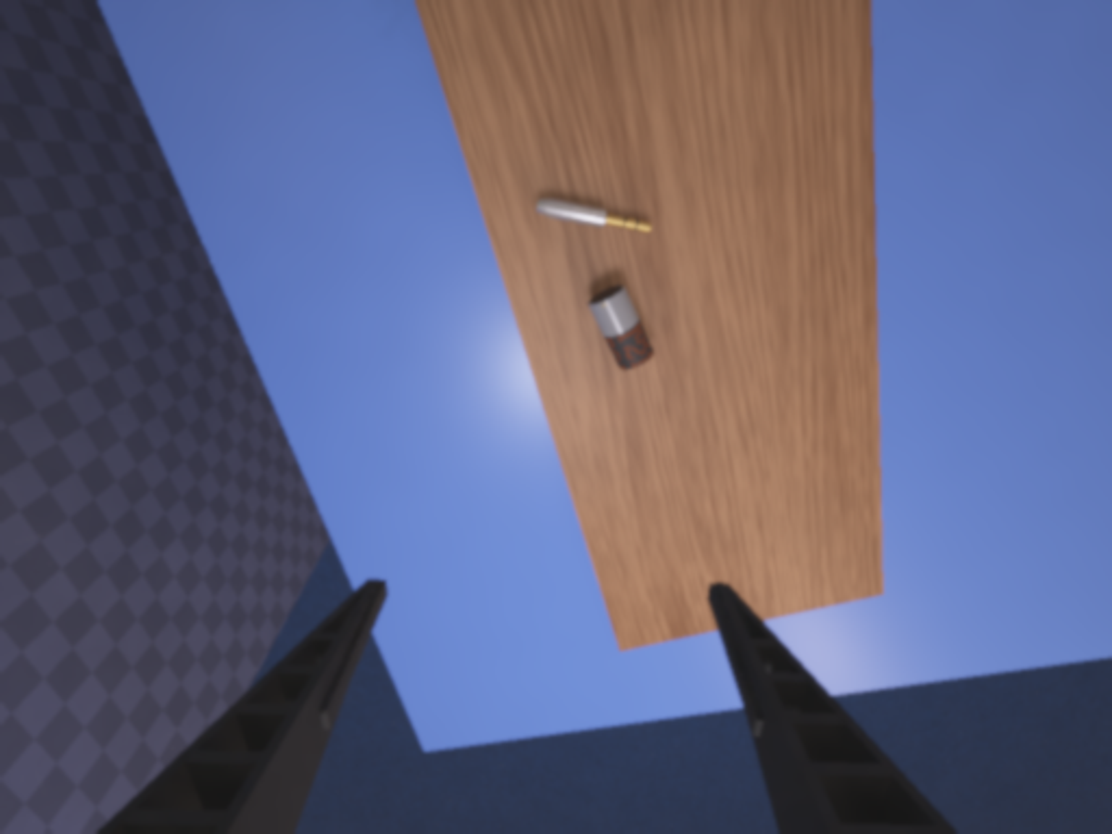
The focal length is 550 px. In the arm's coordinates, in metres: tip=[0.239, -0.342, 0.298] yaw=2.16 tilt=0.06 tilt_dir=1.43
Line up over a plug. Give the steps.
Plug: pixel (587, 213)
Going straight down, the gripper lands at: (542, 309)
Gap right in the image ≈ 0.029 m
Gap up in the image ≈ 0.061 m
Image right, in the arm's axes = (cos(yaw), sin(yaw)) = (cos(2.16), sin(2.16)) = (-0.556, 0.831)
Image up, in the arm's axes = (-sin(yaw), cos(yaw)) = (-0.831, -0.556)
Move = gap right × image right + gap up × image up = 0.029 × (-0.556, 0.831) + 0.061 × (-0.831, -0.556) = (-0.067, -0.010) m
New position = tip + move = (0.239, -0.342) + (-0.067, -0.010) = (0.172, -0.352) m
Length of the move = √((-0.067)² + (-0.010)²) = 0.068 m
Lined up already (within 0.02 m)? 0.068 ≥ 0.02, so no
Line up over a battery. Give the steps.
Battery: pixel (622, 326)
Going straight down, the gripper lands at: (542, 309)
Gap right in the image ≈ 0.051 m
Gap up in the image ≈ -0.005 m
Image right, in the arm's axes = (cos(yaw), sin(yaw)) = (cos(2.16), sin(2.16)) = (-0.556, 0.831)
Image up, in the arm's axes = (-sin(yaw), cos(yaw)) = (-0.831, -0.556)
Move = gap right × image right + gap up × image up = 0.051 × (-0.556, 0.831) + (-0.005) × (-0.831, -0.556) = (-0.024, 0.045) m
New position = tip + move = (0.239, -0.342) + (-0.024, 0.045) = (0.215, -0.297) m
Length of the move = √((-0.024)² + 0.045²) = 0.051 m
Lined up already (within 0.02 m)? 0.051 ≥ 0.02, so no
